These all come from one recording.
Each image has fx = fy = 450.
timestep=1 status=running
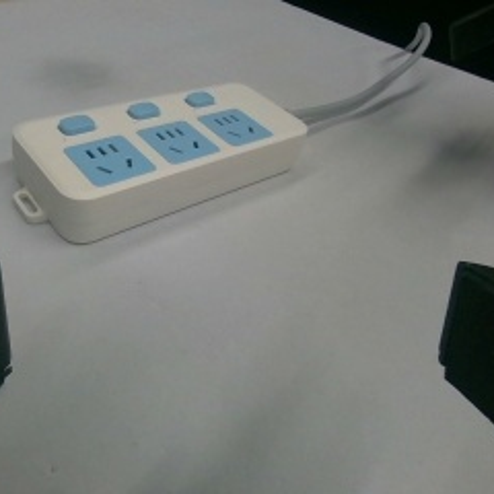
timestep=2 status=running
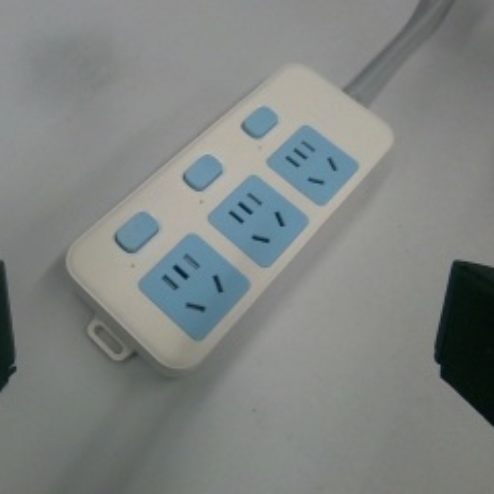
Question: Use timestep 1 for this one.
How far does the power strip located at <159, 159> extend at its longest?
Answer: ~17 centimetres

